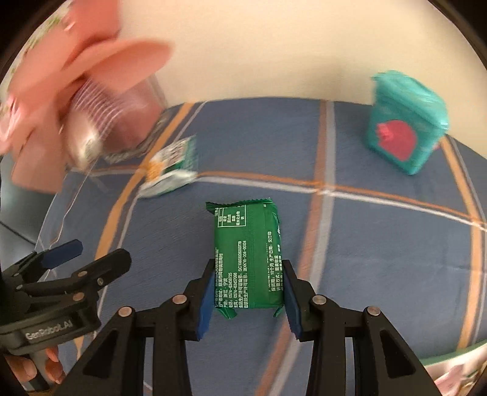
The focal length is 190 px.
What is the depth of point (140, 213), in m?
0.176
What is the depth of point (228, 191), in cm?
16.3
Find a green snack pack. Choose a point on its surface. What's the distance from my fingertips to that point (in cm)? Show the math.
Where the fingertips would meet: pixel (248, 266), depth ≈ 12.9 cm
Green snack pack: pixel (247, 234), depth ≈ 11.6 cm
Ahead = object depth - fingertip depth = 11.6 - 12.9 = -1.3 cm
Right of the fingertips ≈ -0.1 cm
Down from the fingertips ≈ -2.4 cm
Distance = sqrt(ahead^2 + right^2 + down^2) = sqrt((-1.3)^2 + (-0.1)^2 + (-2.4)^2) = 2.7 cm
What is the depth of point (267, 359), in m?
0.099
